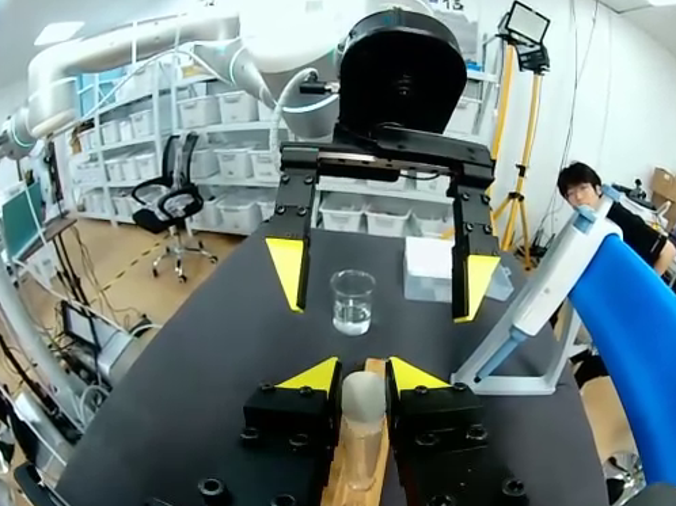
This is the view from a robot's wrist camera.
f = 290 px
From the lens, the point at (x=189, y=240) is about 2.32 m away.
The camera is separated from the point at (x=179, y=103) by 1.74 m.
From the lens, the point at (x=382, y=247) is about 0.67 m away.
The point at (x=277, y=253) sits 0.14 m from the camera.
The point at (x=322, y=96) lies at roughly 0.30 m from the camera.
